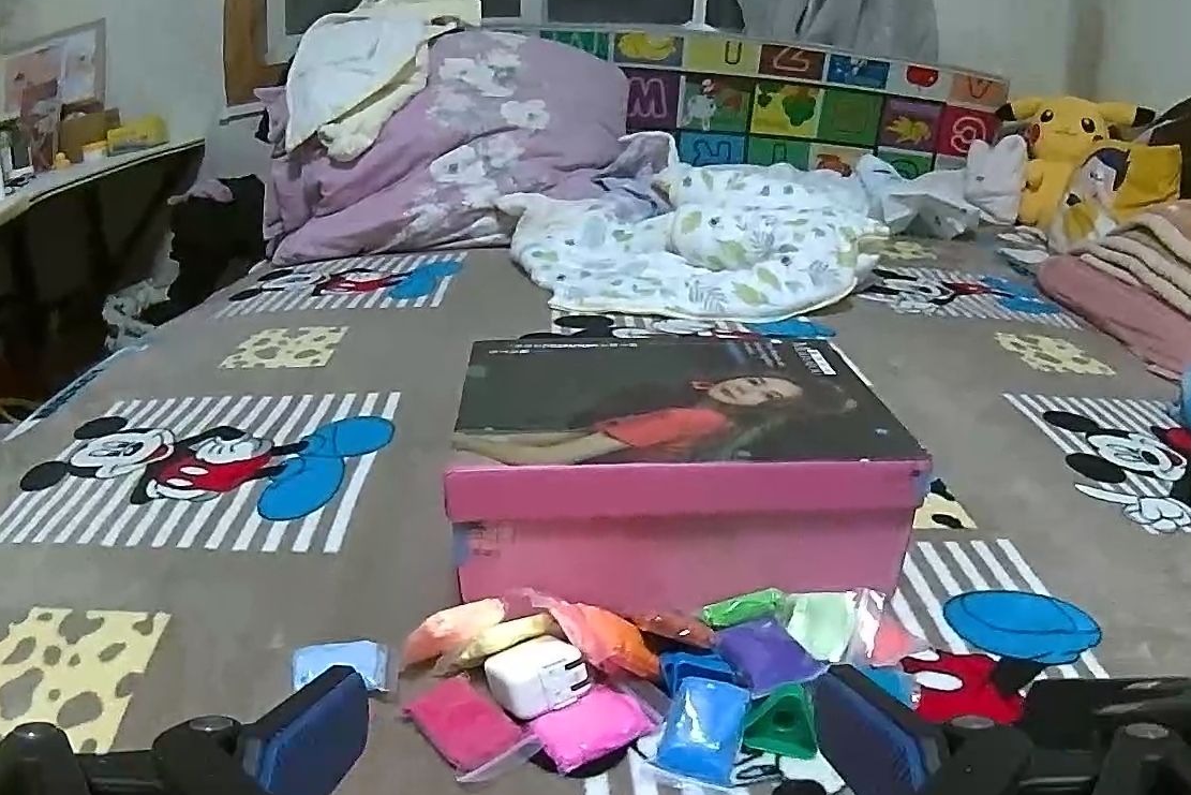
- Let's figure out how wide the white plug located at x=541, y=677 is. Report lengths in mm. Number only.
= 50
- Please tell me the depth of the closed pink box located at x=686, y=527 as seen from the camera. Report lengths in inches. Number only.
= 17
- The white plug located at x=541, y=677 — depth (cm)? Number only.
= 40
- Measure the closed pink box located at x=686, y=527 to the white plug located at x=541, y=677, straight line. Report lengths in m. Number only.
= 0.12
